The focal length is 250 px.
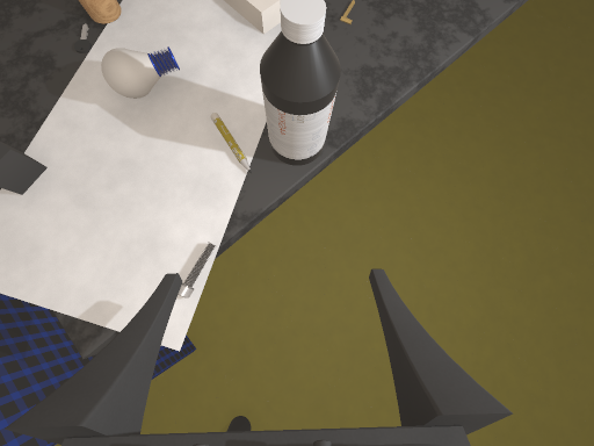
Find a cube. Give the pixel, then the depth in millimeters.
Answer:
[17, 170], 266 millimeters

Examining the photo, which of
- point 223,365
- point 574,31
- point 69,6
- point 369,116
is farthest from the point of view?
point 574,31

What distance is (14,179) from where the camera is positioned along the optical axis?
268 millimetres

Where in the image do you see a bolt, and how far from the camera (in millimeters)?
[195,272], 254 millimeters

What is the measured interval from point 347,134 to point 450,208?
120.5 cm

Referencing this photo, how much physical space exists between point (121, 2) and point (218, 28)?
14.9cm

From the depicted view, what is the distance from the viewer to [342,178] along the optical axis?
1.299 m

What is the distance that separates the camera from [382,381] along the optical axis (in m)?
1.068

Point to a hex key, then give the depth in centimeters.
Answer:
[346, 13], 35.8 centimeters

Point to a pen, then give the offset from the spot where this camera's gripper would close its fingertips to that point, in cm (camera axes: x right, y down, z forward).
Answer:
(230, 141), offset (-6.8, -12.6, 16.1)

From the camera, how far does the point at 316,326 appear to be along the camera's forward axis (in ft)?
3.658

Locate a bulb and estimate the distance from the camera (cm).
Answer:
(136, 70), 28.0 cm

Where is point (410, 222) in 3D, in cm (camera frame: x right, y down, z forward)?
(57.0, -0.3, 124.9)

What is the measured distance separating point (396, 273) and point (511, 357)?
60.4 cm

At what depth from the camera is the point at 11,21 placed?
0.343 meters

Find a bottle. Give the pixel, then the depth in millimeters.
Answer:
(299, 83), 189 millimeters

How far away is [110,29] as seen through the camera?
34.4cm

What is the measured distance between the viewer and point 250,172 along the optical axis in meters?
0.291

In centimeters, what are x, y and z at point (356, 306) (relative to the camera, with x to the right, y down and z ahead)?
(27.5, 38.2, 114.2)

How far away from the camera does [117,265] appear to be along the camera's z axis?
265mm

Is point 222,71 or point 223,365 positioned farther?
point 223,365

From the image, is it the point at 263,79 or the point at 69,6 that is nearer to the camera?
the point at 263,79

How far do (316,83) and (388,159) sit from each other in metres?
1.260
